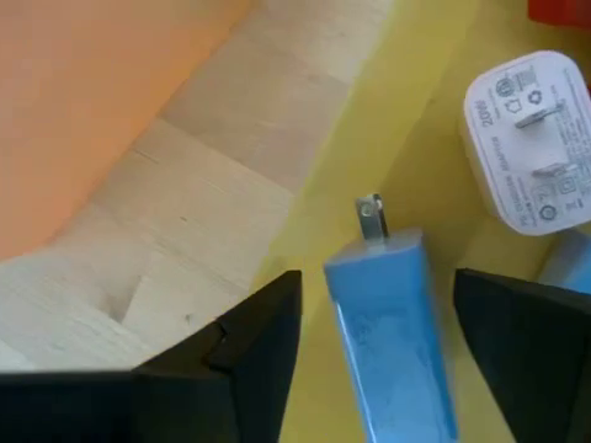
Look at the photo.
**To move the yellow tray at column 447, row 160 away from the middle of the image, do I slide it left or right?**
right

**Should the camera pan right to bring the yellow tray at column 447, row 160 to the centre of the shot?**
yes

